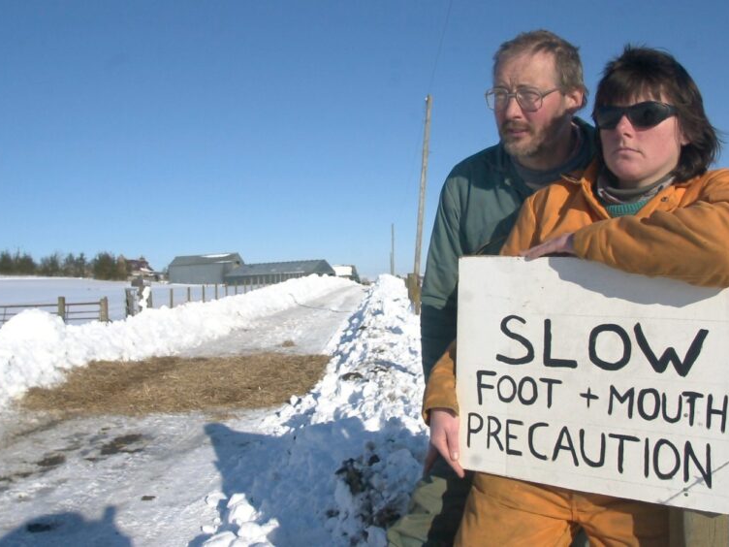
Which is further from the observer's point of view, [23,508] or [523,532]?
[23,508]

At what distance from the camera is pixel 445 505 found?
2.23 m

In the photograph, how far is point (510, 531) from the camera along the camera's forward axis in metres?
1.86

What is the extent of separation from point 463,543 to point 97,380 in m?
7.52

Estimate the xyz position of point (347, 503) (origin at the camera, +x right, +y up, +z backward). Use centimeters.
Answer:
(-10, -137, -364)

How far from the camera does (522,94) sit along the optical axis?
2254mm

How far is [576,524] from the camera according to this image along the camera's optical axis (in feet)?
6.38

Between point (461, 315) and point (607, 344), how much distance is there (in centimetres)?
46

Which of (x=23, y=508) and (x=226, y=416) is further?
(x=226, y=416)

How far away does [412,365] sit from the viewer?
318 inches

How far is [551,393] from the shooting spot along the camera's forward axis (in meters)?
1.92

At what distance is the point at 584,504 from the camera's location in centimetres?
187

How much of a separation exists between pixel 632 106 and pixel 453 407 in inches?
42.2

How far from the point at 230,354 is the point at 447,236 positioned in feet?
30.1

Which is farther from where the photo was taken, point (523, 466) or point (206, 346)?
point (206, 346)

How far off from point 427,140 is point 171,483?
60.2 feet

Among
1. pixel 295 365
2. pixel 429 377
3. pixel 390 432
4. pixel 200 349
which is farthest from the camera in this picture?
pixel 200 349

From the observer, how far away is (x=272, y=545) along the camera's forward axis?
348 centimetres

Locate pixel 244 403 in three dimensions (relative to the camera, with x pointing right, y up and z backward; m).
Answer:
(-1.43, -1.56, -7.29)

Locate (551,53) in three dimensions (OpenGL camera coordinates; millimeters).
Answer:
(687, 808, -2253)

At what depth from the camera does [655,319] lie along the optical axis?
174 cm

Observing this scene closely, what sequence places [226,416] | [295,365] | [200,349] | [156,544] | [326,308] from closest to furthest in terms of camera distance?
[156,544] → [226,416] → [295,365] → [200,349] → [326,308]

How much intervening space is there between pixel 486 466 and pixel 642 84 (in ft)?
4.18
